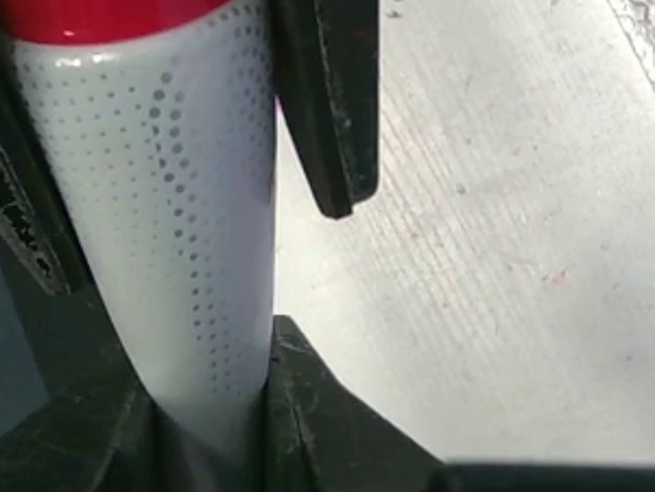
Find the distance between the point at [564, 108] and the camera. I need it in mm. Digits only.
354

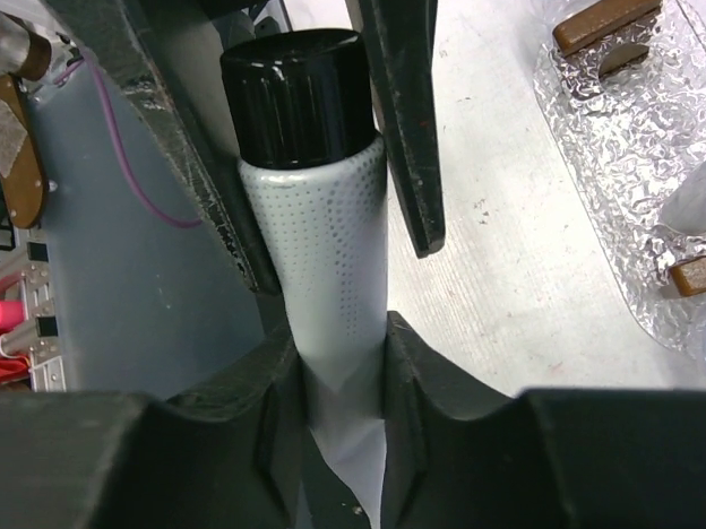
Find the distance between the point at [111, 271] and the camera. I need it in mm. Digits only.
612

